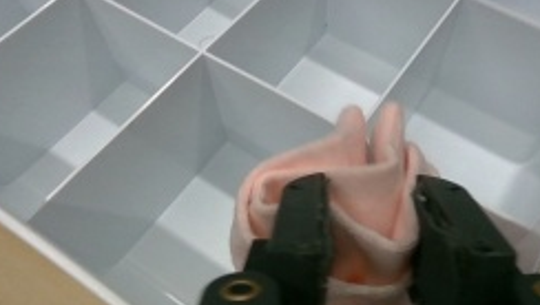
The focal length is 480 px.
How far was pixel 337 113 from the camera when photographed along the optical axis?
0.222 metres

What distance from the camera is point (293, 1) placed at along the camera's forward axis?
0.207m

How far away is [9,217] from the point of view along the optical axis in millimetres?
116

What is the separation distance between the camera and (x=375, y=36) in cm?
22.8

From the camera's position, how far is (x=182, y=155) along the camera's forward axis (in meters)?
0.194

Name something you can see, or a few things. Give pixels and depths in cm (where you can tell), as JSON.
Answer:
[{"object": "rolled pink cloth", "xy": [372, 195]}, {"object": "white compartment tray", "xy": [193, 62], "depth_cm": 17.2}]

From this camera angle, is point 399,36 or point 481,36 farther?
point 399,36

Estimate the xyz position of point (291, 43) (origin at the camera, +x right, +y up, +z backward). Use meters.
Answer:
(0.010, 0.050, -0.224)

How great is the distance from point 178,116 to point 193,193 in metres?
0.041

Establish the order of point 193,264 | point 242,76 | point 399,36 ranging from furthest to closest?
point 399,36, point 193,264, point 242,76

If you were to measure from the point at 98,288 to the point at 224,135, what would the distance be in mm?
122

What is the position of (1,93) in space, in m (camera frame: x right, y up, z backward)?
(-0.097, 0.021, -0.190)

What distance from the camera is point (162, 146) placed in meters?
0.180

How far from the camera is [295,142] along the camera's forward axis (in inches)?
7.01

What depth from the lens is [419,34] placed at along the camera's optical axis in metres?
0.211

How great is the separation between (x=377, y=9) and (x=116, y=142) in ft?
0.419

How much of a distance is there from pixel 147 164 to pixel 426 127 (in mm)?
122

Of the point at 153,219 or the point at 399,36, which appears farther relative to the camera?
the point at 399,36
